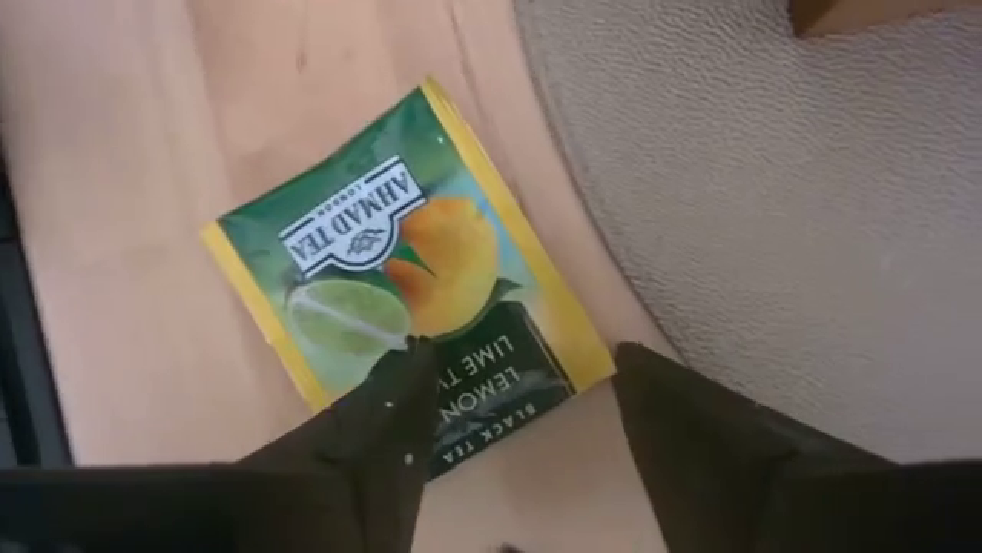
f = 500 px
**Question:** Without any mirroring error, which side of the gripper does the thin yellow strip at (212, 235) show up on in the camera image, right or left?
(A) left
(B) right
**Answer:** (A) left

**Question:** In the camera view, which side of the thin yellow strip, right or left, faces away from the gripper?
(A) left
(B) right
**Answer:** (A) left

